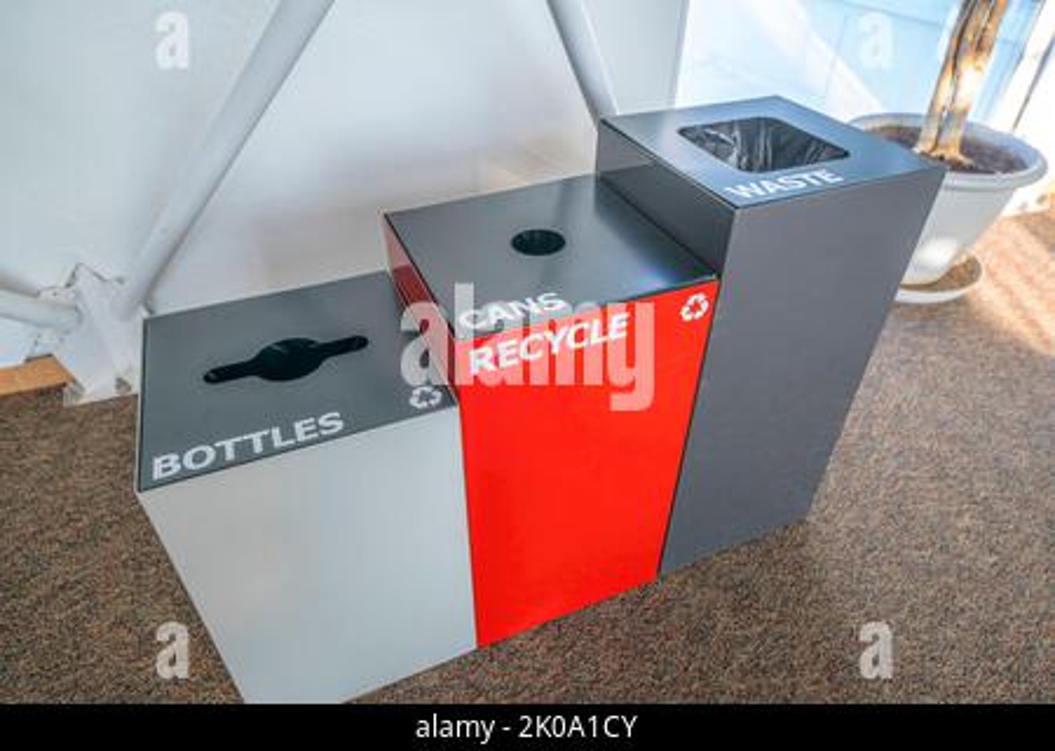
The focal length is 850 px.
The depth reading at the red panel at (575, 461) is 1.31 m.
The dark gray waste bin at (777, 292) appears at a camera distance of 1.28 m.
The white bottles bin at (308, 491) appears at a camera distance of 1.12 m.
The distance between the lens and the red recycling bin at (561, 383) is 1.21 m.
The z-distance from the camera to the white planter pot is 2.07 m.
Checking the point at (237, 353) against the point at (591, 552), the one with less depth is the point at (237, 353).
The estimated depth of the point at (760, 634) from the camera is 1.49 m.
